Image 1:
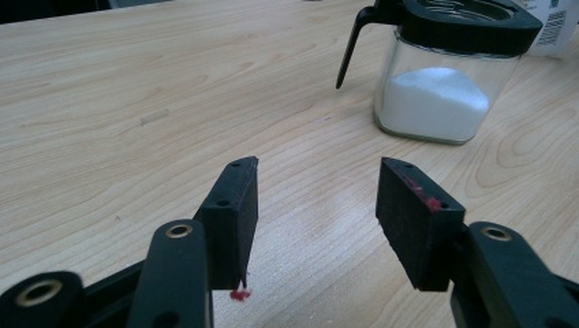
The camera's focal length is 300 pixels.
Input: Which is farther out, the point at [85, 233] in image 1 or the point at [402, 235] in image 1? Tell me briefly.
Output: That would be the point at [85, 233] in image 1.
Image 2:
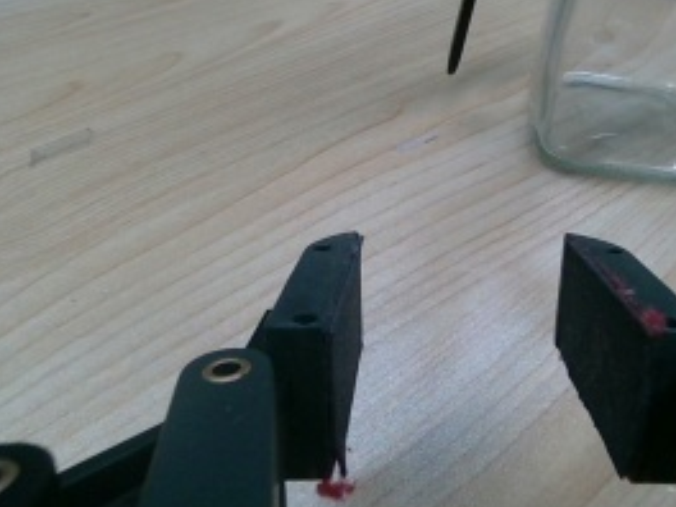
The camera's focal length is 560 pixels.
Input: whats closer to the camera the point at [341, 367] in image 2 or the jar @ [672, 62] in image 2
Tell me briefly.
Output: The point at [341, 367] in image 2.
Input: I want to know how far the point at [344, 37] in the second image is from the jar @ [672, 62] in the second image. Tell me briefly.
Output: approx 15.0 centimeters
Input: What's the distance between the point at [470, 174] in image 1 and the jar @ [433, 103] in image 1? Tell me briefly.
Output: Best guess: 5.2 centimeters.
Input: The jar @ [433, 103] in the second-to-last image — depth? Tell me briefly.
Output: 19.2 centimeters.
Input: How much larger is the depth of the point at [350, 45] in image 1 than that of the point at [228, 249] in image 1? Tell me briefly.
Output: It's 13.2 centimeters deeper.
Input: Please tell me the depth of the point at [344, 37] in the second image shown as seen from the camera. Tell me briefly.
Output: The camera is 25.8 centimeters from the point at [344, 37] in the second image shown.
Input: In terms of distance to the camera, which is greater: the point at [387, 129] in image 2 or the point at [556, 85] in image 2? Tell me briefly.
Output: the point at [387, 129] in image 2
